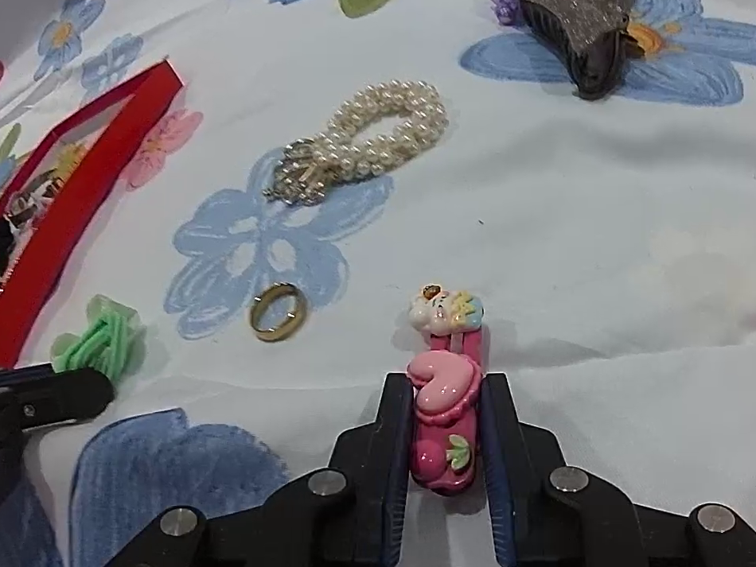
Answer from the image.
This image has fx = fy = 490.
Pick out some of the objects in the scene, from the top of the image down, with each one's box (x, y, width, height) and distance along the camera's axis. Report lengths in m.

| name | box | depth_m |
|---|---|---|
| pearl bracelet | [263, 81, 185, 124] | 0.219 |
| gold ring | [249, 283, 58, 59] | 0.169 |

